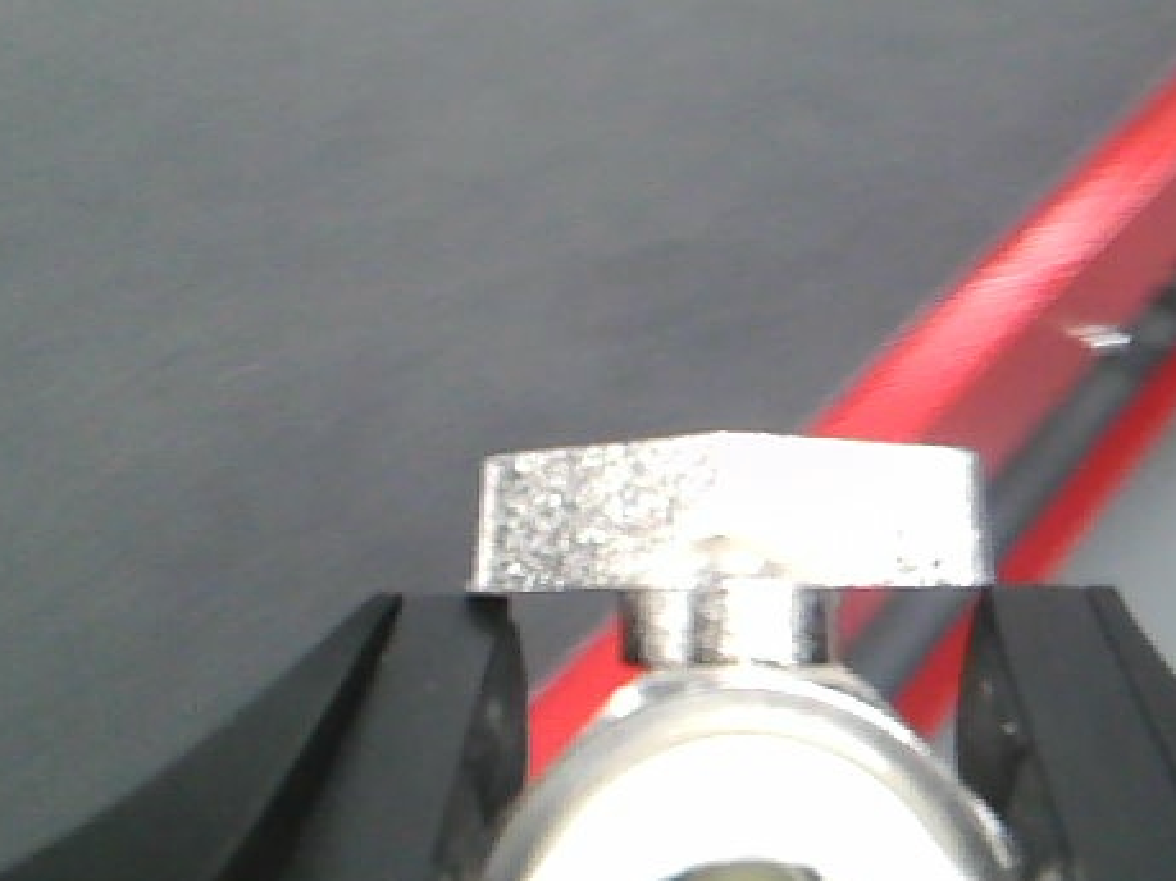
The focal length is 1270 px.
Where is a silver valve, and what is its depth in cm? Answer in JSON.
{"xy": [728, 518], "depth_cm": 11.1}
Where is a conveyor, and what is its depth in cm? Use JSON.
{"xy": [316, 162], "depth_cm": 59.6}
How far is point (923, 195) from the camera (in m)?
0.55
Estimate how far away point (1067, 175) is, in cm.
55.5
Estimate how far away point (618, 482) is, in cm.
11.3
